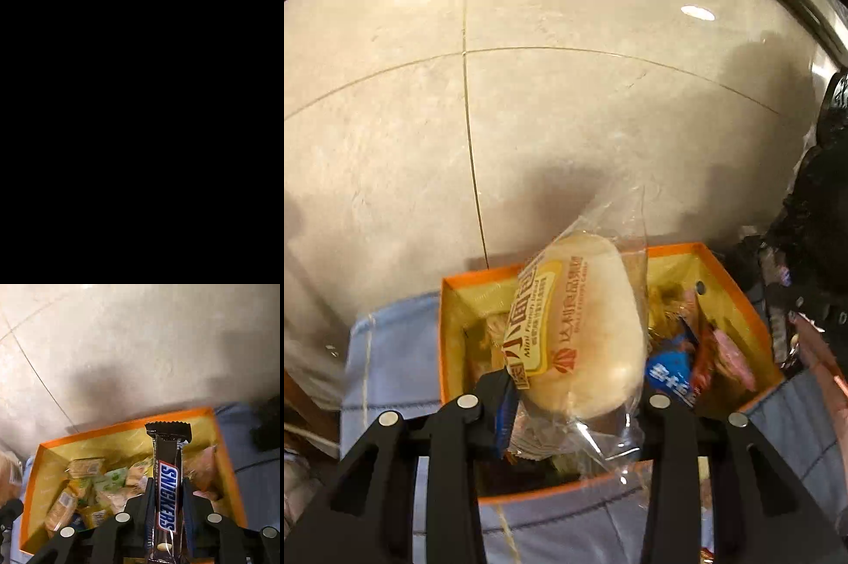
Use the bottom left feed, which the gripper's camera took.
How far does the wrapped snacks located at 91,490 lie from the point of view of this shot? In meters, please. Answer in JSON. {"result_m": 0.326}
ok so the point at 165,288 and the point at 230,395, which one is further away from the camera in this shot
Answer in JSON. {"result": "point at 230,395"}
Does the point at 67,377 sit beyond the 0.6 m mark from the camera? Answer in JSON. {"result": false}
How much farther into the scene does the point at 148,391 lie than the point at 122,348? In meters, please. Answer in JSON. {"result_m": 0.066}
